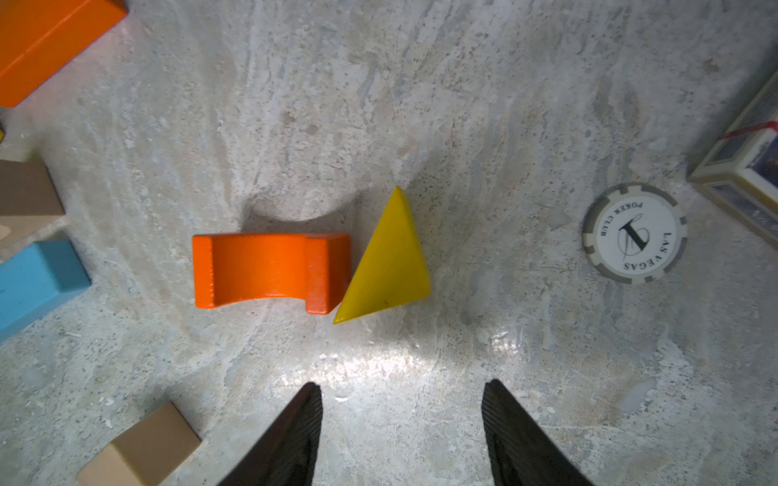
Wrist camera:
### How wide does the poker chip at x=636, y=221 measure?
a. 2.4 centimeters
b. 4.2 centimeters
b

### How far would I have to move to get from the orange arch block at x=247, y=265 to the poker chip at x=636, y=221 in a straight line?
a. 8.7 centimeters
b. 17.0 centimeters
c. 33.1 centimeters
b

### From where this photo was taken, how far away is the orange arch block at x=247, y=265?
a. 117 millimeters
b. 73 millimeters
a

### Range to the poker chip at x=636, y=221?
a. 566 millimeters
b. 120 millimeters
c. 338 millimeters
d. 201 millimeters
b

